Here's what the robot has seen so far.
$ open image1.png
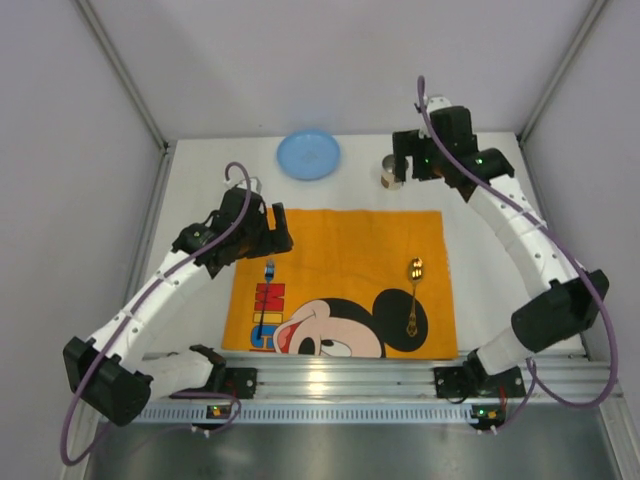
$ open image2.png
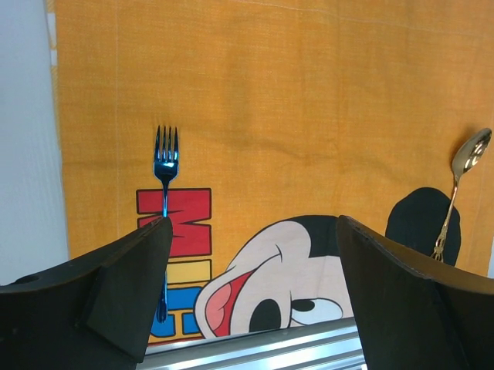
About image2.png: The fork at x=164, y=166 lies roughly 17.8 centimetres from the fingertips.
